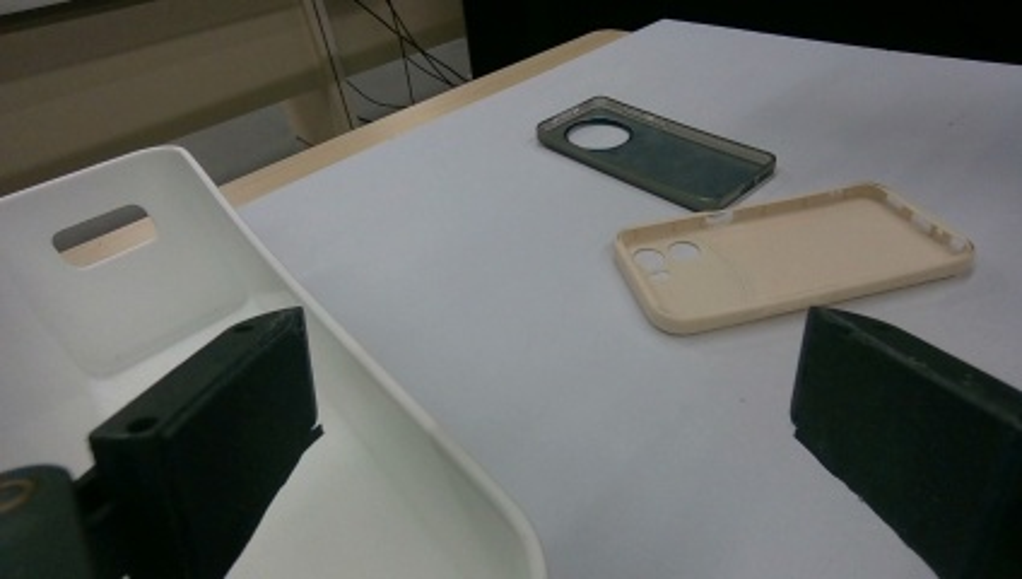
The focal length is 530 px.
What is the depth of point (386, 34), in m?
1.66
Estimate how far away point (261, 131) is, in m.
2.24
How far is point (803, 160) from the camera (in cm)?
36.4
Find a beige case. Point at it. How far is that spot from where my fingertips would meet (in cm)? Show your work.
Where the fingertips would meet: at (554, 324), depth ~ 11.4 cm
Beige case: at (796, 254), depth ~ 29.0 cm
Ahead = object depth - fingertip depth = 29.0 - 11.4 = 17.6 cm
Right of the fingertips ~ 14.9 cm
Down from the fingertips ~ -2.7 cm
Total distance = sqrt(ahead**2 + right**2 + down**2) = sqrt(17.6**2 + 14.9**2 + (-2.7)**2) = 23.2 cm
